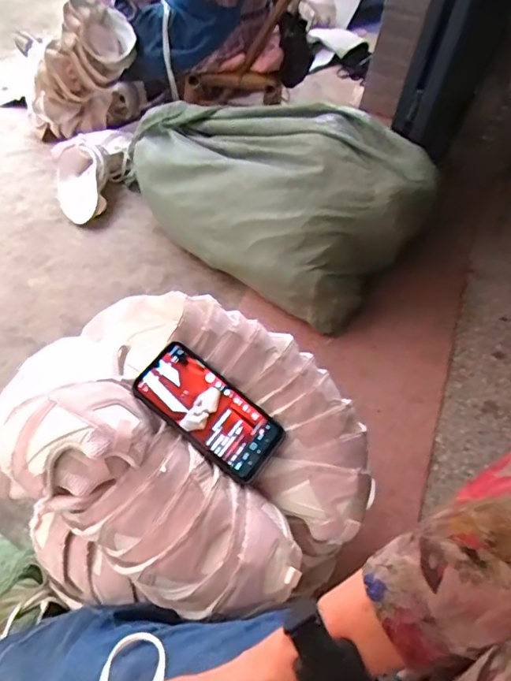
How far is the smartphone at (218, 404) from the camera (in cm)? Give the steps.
Opposite edges: (150, 362), (268, 460)
Real size parallel to the image plane ≈ 16.8 cm
Apparent size = √((268 − 150)² + (460 − 362)²) = 153 px
Focal length ≈ 520 px
Distance = focal length × real size / apparent size = 520 × 16.8 / 153 = 57.1 cm
